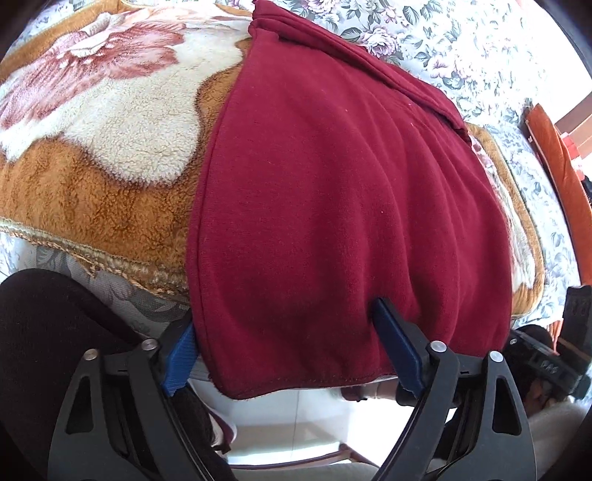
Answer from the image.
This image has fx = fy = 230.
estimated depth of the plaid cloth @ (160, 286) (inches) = Plaid cloth not found
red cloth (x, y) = (333, 204)
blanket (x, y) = (111, 167)
